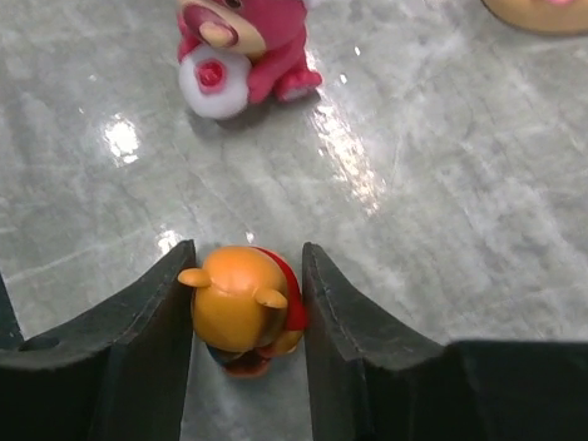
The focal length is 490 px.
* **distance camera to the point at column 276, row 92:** 5.9 inches
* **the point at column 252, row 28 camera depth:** 4.7 inches
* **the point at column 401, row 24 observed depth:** 6.4 inches
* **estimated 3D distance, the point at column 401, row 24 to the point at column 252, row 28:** 2.6 inches
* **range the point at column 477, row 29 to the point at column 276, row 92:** 2.8 inches
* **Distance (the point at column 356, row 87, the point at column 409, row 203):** 1.6 inches
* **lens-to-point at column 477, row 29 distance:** 6.4 inches
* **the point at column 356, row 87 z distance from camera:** 6.3 inches
